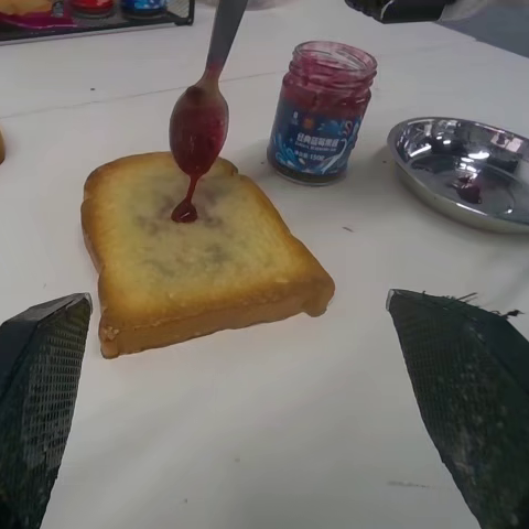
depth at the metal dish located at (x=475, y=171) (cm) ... 33.9
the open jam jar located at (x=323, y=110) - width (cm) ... 5.7
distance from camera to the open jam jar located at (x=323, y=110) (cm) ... 27.0
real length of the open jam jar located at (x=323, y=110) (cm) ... 9.4
